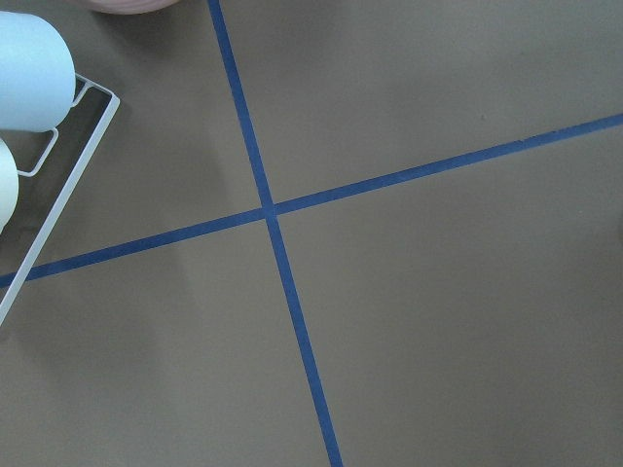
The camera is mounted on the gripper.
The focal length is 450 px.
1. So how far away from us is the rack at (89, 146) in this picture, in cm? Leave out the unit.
38.7
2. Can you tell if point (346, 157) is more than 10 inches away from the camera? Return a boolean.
True
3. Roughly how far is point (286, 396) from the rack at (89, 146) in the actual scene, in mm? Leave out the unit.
273
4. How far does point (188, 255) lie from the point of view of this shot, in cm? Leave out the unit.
39.2
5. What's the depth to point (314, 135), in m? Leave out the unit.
0.405
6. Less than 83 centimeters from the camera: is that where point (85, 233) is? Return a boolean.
True
